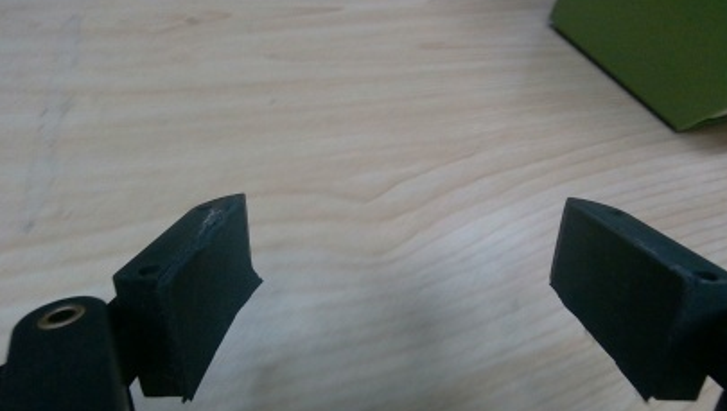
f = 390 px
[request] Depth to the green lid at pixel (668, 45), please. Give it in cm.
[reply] about 19.7 centimeters
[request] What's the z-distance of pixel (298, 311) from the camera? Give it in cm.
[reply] about 12.8 centimeters
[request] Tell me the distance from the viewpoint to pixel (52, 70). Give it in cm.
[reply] about 19.4 centimeters
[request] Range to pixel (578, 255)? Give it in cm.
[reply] about 8.8 centimeters
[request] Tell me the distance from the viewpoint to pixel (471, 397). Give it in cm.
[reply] about 11.5 centimeters
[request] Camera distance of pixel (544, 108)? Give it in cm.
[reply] about 20.9 centimeters
